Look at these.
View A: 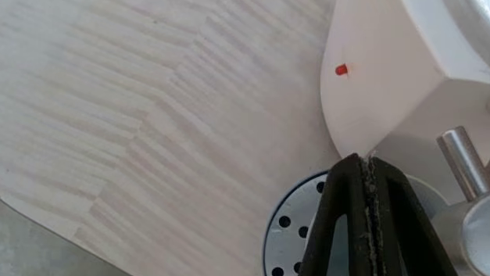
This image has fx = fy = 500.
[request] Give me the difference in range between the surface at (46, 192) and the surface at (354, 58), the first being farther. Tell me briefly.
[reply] Something like 157 mm.
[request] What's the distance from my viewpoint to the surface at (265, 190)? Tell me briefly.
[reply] Close to 387 mm.
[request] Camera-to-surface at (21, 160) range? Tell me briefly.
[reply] 404 mm, roughly.
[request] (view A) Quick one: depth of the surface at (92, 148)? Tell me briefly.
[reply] Somewhere near 402 mm.
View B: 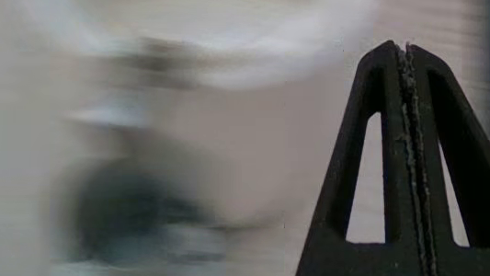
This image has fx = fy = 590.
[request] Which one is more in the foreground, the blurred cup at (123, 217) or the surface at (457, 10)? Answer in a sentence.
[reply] The blurred cup at (123, 217) sits closer.
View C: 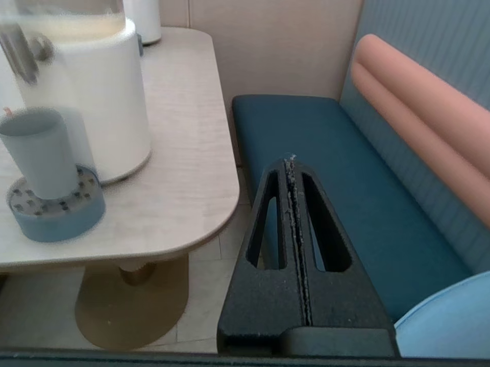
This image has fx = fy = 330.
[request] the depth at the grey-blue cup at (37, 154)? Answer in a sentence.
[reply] The grey-blue cup at (37, 154) sits about 420 mm away.
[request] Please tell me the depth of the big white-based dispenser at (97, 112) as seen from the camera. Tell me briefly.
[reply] Around 496 mm.
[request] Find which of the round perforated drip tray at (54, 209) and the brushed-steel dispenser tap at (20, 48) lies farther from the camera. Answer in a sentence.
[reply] The round perforated drip tray sits farther back.
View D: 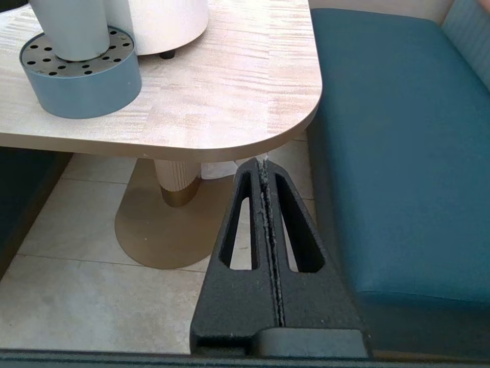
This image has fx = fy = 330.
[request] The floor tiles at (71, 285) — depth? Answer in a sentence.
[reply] It's roughly 967 mm from the lens.
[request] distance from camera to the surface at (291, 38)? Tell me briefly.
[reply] Depth: 496 mm.
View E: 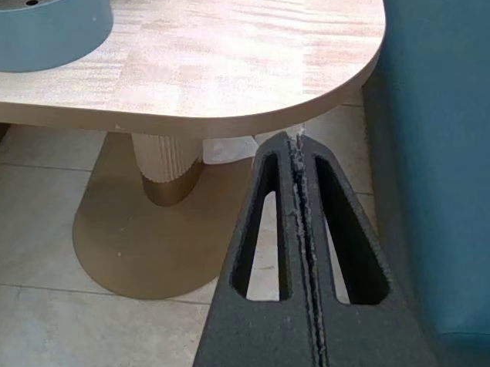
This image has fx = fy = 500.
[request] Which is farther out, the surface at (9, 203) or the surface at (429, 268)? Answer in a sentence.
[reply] The surface at (9, 203) sits farther back.
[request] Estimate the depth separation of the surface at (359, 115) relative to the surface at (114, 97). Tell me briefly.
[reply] 1020 mm farther.
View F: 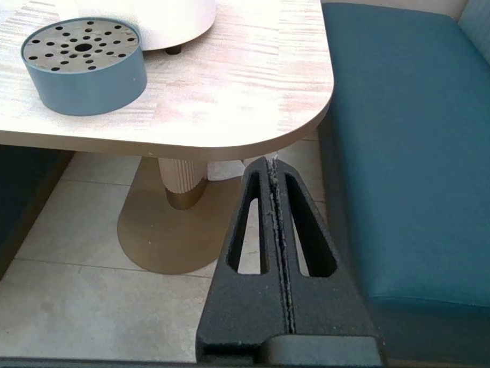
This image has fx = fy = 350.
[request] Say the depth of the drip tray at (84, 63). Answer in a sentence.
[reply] It's about 338 mm away.
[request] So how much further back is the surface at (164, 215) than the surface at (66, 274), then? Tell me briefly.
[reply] Approximately 153 mm.
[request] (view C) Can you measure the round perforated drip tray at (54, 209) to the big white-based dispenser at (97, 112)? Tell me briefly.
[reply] 152 mm or so.
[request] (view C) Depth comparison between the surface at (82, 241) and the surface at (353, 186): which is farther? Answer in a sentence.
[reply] The surface at (353, 186) is further away.
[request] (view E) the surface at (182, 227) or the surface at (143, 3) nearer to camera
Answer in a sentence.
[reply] The surface at (143, 3) is in front.
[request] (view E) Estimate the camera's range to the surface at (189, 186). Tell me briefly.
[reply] Approximately 1190 mm.
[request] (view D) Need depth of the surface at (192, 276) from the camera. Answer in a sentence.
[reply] The camera is 1024 mm from the surface at (192, 276).
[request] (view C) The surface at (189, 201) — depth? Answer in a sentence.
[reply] It's 556 mm away.
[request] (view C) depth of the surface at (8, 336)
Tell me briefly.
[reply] 1085 mm from the camera.
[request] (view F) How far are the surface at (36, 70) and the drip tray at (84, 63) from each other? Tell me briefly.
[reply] About 45 mm.
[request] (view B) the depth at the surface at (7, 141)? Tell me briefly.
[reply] Close to 582 mm.
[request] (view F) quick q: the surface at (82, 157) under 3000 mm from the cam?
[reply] Yep
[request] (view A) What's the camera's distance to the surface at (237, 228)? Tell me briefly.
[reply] 383 mm, roughly.
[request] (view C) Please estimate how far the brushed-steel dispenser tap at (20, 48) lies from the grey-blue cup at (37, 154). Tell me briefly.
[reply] Looks like 124 mm.
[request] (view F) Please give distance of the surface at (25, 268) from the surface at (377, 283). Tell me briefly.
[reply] Somewhere around 989 mm.
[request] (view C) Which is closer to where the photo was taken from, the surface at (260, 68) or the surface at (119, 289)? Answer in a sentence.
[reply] The closer one is the surface at (119, 289).
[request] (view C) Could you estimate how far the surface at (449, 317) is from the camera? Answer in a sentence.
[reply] It's roughly 410 mm from the lens.
